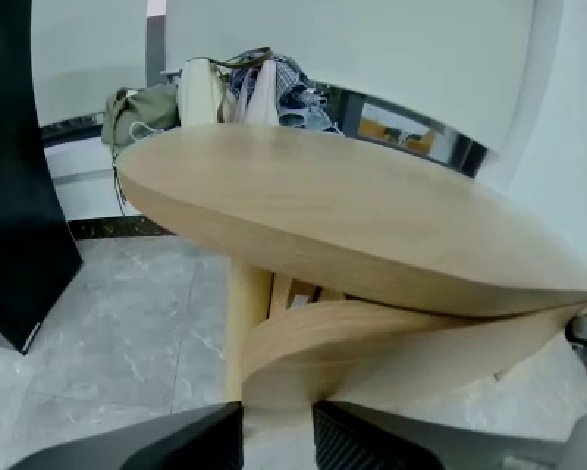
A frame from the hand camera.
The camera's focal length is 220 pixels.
<question>Which is closer: point (338, 102), the tabletop at (354, 226)?</question>
<answer>Closer: the tabletop at (354, 226)</answer>
<question>Between point (121, 134) and point (179, 216), what's closest to the camera?</question>
<answer>Should be point (179, 216).</answer>
<question>Which object, point (313, 268) or point (119, 316), has more distance to the camera?</question>
<answer>That would be point (119, 316).</answer>
